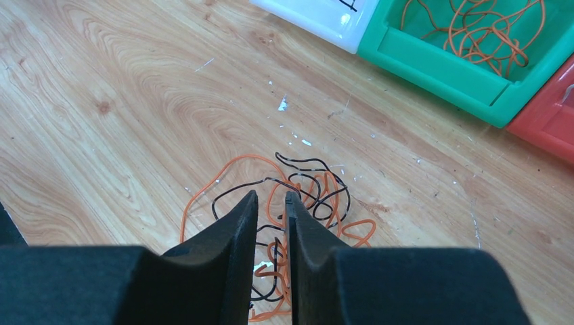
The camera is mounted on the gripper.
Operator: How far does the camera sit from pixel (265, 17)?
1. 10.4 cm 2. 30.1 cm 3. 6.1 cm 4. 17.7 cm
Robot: 2
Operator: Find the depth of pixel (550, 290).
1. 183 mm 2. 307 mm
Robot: 1
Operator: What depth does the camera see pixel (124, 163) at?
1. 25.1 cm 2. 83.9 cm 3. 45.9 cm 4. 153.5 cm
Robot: 1
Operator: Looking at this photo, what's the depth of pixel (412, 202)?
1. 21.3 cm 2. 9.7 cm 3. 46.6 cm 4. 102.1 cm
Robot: 1
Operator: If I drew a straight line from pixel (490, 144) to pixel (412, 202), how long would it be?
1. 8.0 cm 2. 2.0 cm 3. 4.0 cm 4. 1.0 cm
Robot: 1
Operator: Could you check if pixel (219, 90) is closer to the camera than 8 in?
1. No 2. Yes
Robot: 1
